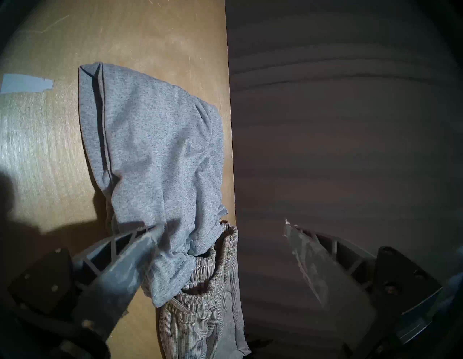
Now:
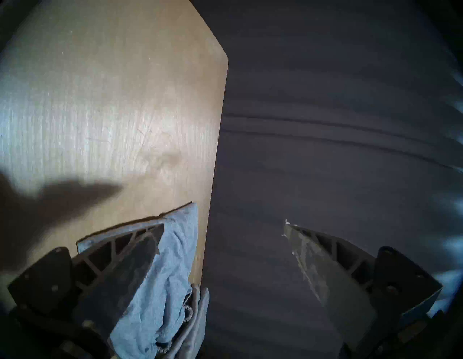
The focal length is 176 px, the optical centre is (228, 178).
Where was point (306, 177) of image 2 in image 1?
[329, 115]
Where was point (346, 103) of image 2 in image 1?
[350, 35]
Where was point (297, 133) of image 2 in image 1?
[310, 72]
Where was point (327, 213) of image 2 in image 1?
[358, 149]
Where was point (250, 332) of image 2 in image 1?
[297, 300]
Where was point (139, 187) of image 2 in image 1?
[150, 46]
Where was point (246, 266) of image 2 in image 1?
[281, 225]
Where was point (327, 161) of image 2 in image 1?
[348, 94]
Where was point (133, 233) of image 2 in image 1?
on the gripper
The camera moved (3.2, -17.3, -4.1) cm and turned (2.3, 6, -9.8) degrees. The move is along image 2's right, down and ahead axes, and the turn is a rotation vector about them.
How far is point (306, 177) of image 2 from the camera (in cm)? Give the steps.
Match in image 1: (329, 115)
Lens distortion: too large to triangulate
Estimated depth ≈ 84.9 cm
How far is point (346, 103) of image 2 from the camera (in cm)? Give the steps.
Match in image 1: (350, 35)
Lens distortion: too large to triangulate
Estimated depth ≈ 76.3 cm
